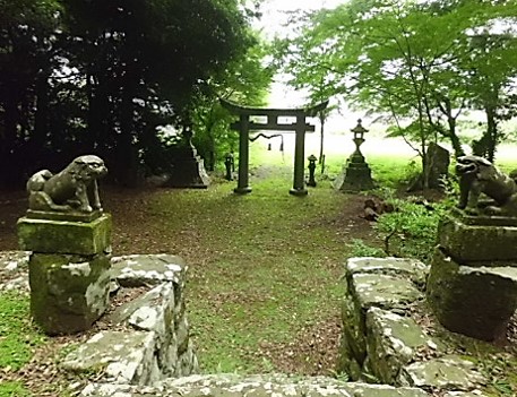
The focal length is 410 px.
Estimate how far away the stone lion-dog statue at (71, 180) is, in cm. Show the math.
Opposite edges: (26, 184), (98, 184)
Physical span ≈ 35.6 cm
Apparent span = 98 − 26 = 72 px
Distance = focal length × physical span ÷ apparent span = 410 × 35.6 ÷ 72 = 202.7 cm
